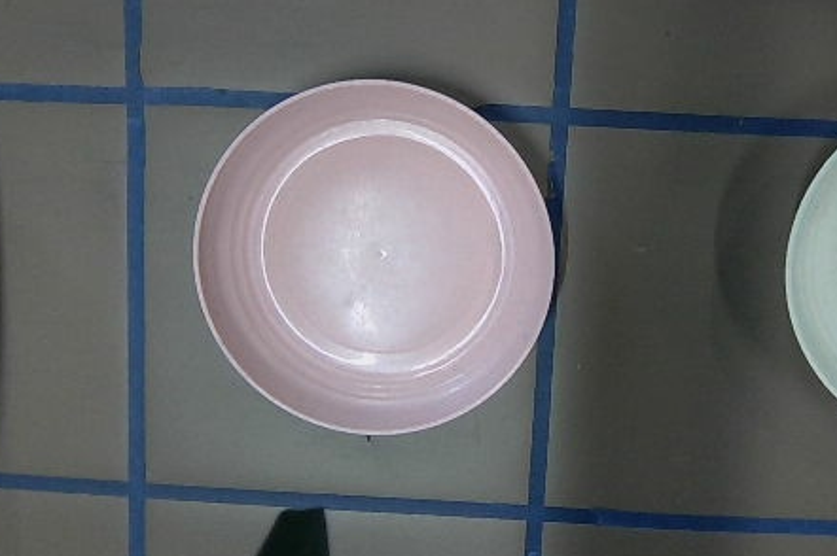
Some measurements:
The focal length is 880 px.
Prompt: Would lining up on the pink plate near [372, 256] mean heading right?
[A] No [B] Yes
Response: A

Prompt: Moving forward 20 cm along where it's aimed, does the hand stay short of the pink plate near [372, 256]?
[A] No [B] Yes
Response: B

